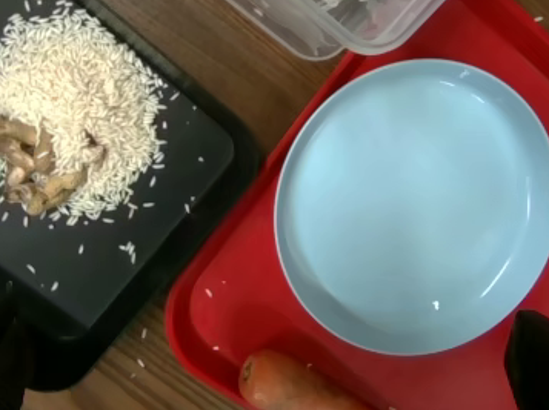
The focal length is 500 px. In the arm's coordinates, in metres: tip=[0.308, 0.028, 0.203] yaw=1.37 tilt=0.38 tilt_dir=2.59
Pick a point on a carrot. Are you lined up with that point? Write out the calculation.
Carrot: pixel (283, 387)
Spot straight below the gripper: (219, 178)
Offset right in the picture ≈ 0.037 m
Offset up in the picture ≈ -0.121 m
Picture right, in the arm's axes = (cos(yaw), sin(yaw)) = (cos(1.37), sin(1.37)) = (0.199, 0.980)
Picture up, in the arm's axes = (-sin(yaw), cos(yaw)) = (-0.980, 0.199)
Move = offset right × picture right + offset up × picture up = 0.037 × (0.199, 0.980) + (-0.121) × (-0.980, 0.199) = (0.126, 0.012) m
Goal = tip + move = (0.308, 0.028) + (0.126, 0.012) = (0.434, 0.040) m
Length of the move = √(0.126² + 0.012²) = 0.127 m
Lined up (within 0.02 m)? 0.127 ≥ 0.02, so no
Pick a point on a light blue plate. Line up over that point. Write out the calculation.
Light blue plate: pixel (419, 201)
Spot straight below the gripper: (219, 178)
Offset right in the picture ≈ 0.129 m
Offset up in the picture ≈ -0.016 m
Picture right, in the arm's axes = (cos(yaw), sin(yaw)) = (cos(1.37), sin(1.37)) = (0.199, 0.980)
Picture up, in the arm's axes = (-sin(yaw), cos(yaw)) = (-0.980, 0.199)
Move = offset right × picture right + offset up × picture up = 0.129 × (0.199, 0.980) + (-0.016) × (-0.980, 0.199) = (0.041, 0.123) m
Goal = tip + move = (0.308, 0.028) + (0.041, 0.123) = (0.349, 0.151) m
Length of the move = √(0.041² + 0.123²) = 0.130 m
Already lined up (within 0.02 m)? 0.130 ≥ 0.02, so no
